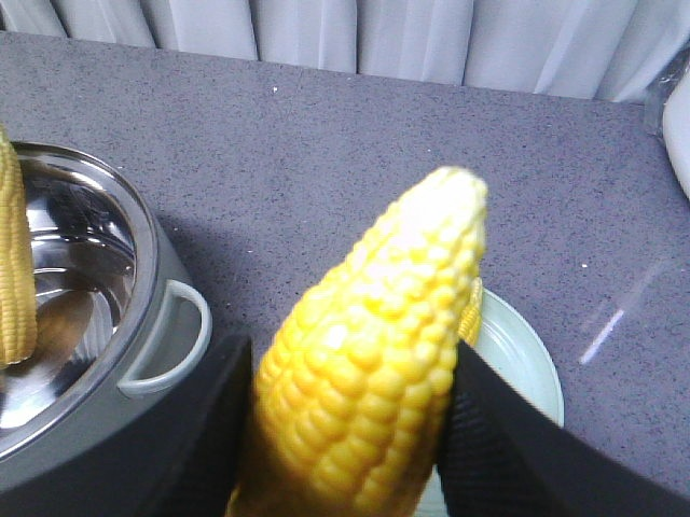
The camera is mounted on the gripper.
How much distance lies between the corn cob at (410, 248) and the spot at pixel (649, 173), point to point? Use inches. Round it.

22 in.

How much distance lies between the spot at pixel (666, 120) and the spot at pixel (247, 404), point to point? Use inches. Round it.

24 in.

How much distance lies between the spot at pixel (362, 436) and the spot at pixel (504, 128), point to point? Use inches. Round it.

22 in.

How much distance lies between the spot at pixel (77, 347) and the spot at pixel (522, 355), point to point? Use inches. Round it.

14 in.

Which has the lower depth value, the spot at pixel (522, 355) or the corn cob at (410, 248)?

The corn cob at (410, 248).

